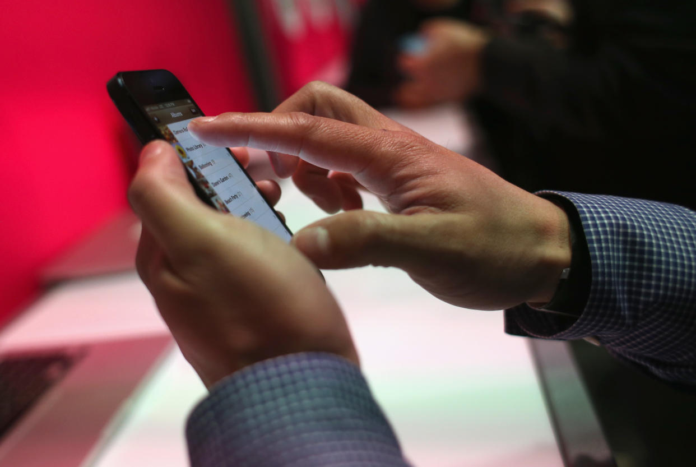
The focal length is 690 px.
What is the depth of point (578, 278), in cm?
33.8
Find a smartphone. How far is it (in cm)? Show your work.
Location: (198, 158)
Opposite edges: (120, 72), (286, 241)
Span in the image = √((286 - 120)² + (241 - 72)²) = 237 px
Actual span ≈ 10.3 cm
Distance from the camera = focal length × actual span / span in the image = 690 × 10.3 / 237 = 30.0 cm
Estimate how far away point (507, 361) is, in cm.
42.5
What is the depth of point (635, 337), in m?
0.344
